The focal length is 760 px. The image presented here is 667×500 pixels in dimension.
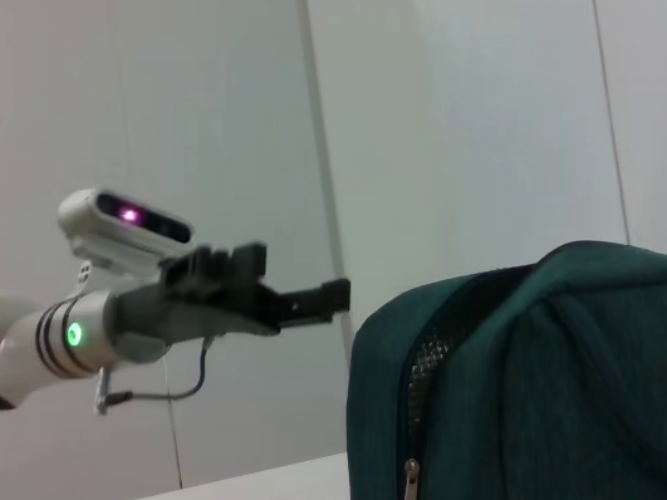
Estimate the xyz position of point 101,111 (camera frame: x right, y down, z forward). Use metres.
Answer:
(-0.407, -0.243, 1.349)

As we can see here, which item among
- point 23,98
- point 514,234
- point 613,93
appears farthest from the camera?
point 23,98

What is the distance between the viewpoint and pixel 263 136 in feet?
4.603

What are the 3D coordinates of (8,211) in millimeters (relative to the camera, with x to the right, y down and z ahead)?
(-556, -65, 1321)

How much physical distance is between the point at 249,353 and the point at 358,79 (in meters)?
0.532

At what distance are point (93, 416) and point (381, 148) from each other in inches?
27.28

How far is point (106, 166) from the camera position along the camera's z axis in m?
1.350

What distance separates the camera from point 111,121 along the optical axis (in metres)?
1.352

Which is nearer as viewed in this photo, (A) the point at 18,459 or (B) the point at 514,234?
(B) the point at 514,234

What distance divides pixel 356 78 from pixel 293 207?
28.4cm

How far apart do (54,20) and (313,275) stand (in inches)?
24.89

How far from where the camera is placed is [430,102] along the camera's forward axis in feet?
3.423

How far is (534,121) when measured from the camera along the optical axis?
85.2cm

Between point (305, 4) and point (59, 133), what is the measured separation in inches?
19.67

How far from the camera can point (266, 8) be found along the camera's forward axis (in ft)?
4.637

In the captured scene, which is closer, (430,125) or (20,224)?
(430,125)

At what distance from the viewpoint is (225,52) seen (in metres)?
1.395

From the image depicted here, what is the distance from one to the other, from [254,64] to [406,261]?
0.504 meters

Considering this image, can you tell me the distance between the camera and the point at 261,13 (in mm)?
1411

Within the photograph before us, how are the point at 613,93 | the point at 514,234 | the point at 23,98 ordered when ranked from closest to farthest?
the point at 613,93, the point at 514,234, the point at 23,98

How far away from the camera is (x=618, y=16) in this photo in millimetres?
723

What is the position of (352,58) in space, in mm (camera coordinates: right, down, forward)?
(31, -313, 1249)

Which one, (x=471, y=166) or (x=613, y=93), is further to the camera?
(x=471, y=166)
